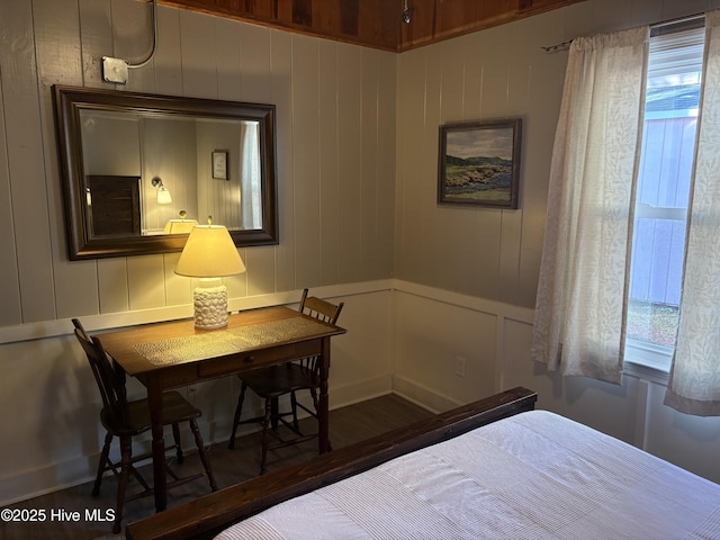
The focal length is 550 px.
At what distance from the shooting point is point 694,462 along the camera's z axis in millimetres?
2316

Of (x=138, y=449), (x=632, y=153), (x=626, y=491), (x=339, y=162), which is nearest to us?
(x=626, y=491)

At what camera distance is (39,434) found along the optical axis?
8.50 feet

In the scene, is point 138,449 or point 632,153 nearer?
point 632,153

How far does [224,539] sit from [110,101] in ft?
6.69

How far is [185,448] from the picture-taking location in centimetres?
301

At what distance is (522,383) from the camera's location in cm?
301

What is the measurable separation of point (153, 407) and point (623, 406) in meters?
2.07

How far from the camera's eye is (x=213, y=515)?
143 cm

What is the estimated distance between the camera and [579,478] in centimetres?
156

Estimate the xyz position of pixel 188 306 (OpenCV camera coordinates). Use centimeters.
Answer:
(-90, 19, 293)

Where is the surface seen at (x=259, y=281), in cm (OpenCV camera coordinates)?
(-57, 7, 316)

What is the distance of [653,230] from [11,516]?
10.1 feet

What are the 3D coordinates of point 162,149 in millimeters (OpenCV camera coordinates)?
(-968, -593, 2721)

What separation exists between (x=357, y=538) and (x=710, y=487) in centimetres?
101

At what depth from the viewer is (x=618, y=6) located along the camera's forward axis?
2.42m

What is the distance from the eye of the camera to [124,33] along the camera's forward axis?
8.45 ft

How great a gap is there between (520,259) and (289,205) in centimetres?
133

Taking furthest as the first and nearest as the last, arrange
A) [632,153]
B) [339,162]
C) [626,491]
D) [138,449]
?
1. [339,162]
2. [138,449]
3. [632,153]
4. [626,491]

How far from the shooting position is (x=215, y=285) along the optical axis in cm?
287

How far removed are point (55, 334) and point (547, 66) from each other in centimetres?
267

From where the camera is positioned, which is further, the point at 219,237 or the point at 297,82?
the point at 297,82
